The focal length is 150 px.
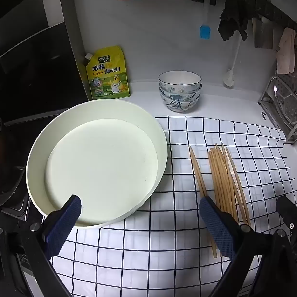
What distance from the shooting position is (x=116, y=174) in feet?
0.925

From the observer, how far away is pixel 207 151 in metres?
0.336

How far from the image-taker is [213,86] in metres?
0.463

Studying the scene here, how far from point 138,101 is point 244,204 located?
41.4 centimetres

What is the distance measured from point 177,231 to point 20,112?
0.666 meters

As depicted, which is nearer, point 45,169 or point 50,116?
point 45,169

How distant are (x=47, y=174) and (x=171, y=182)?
0.277 metres

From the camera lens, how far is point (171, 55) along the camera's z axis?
389 millimetres

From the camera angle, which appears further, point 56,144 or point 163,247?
point 56,144

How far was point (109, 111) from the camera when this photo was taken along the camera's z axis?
0.353 metres

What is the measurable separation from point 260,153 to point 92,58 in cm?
56.8

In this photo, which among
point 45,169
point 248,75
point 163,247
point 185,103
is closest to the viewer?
point 163,247

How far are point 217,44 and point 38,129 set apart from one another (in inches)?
25.58

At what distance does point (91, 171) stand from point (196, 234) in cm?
24.3

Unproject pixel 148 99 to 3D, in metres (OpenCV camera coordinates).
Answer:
(0.002, -0.159, 0.461)

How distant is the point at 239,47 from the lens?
1.072 ft

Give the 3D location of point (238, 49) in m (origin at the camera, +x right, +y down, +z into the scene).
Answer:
(0.299, -0.324, 0.334)

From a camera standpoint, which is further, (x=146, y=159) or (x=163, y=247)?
(x=146, y=159)

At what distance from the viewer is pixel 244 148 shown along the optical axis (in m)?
0.349

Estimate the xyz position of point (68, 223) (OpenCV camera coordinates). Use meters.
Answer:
(-0.052, 0.049, 0.078)

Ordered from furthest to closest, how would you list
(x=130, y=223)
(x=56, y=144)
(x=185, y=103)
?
1. (x=185, y=103)
2. (x=56, y=144)
3. (x=130, y=223)

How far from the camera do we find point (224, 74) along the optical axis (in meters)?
0.422

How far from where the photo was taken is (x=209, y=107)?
1.459 ft
